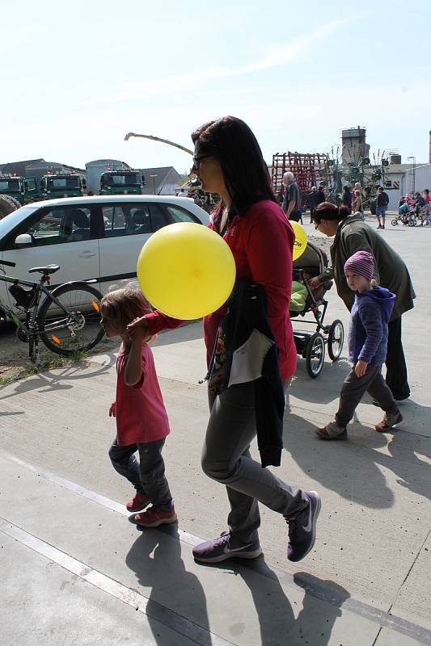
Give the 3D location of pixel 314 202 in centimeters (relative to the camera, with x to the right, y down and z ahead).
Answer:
(401, -491, 2355)

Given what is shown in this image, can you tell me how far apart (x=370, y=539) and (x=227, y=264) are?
1698 millimetres

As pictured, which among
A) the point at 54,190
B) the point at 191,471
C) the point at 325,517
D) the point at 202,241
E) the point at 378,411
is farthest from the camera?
the point at 54,190

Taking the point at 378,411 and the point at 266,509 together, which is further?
the point at 378,411

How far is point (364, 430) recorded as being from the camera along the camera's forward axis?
168 inches

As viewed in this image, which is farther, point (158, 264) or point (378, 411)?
point (378, 411)

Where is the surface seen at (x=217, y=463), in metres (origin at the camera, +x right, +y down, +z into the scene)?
(0.01, 0.59, 2.43)

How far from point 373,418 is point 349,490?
1.18 m

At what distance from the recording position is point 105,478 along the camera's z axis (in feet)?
12.0

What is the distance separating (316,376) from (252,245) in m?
3.35

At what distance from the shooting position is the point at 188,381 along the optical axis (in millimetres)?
5418

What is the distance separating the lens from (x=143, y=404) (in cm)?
292

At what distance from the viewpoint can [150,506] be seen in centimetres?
319

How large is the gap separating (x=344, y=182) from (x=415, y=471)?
126 ft

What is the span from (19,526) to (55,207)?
528 cm

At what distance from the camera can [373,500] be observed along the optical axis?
130 inches

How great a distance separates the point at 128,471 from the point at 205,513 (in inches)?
20.1

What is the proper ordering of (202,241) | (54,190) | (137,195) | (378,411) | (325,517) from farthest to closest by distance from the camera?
(54,190) → (137,195) → (378,411) → (325,517) → (202,241)

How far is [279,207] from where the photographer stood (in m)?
2.35

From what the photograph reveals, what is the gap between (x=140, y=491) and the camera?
3.16 m

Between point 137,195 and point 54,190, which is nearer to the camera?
point 137,195

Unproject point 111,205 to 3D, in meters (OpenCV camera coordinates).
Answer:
(-1.43, -1.61, 7.95)

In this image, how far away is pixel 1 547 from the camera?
9.72ft
